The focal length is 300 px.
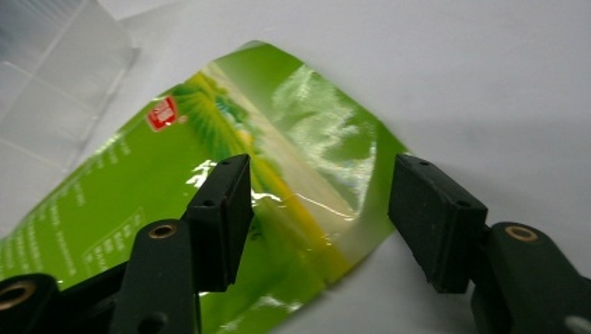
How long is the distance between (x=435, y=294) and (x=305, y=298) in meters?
0.04

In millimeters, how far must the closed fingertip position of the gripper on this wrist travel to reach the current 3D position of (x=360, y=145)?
23

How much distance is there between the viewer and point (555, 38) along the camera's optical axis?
11.1 centimetres

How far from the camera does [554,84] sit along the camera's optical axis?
104 mm

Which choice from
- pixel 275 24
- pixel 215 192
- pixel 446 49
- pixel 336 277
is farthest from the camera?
pixel 275 24

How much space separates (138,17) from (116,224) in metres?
0.26

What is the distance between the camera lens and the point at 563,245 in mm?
85

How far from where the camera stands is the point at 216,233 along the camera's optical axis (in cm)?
6.9

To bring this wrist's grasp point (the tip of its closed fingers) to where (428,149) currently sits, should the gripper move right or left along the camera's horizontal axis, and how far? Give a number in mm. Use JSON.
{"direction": "right", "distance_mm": 42}

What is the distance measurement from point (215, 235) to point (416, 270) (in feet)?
0.22

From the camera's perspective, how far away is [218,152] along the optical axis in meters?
0.13

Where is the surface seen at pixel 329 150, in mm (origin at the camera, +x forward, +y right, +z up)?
(121, 14, 6)

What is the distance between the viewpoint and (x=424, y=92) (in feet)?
0.41

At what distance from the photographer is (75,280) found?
0.13 metres

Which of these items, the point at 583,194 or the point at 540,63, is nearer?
the point at 583,194

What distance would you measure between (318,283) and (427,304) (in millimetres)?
34

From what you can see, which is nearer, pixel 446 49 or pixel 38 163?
pixel 446 49

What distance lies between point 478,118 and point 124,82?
0.853ft

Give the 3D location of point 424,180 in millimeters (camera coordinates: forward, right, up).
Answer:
(76, 32, -3)

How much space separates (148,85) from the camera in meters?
0.23

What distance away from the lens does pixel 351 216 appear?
0.11 metres

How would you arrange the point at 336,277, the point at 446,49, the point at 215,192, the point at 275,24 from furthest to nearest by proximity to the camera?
the point at 275,24, the point at 446,49, the point at 336,277, the point at 215,192

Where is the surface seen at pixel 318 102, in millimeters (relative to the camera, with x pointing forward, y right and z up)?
(135, 10, 29)

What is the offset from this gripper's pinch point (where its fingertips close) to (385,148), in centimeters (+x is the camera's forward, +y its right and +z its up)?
(0.3, 2.6, 1.4)

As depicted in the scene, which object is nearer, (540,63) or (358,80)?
(540,63)

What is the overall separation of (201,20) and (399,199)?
226mm

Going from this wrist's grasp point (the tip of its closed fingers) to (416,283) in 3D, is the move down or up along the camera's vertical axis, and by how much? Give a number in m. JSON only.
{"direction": "down", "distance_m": 0.031}
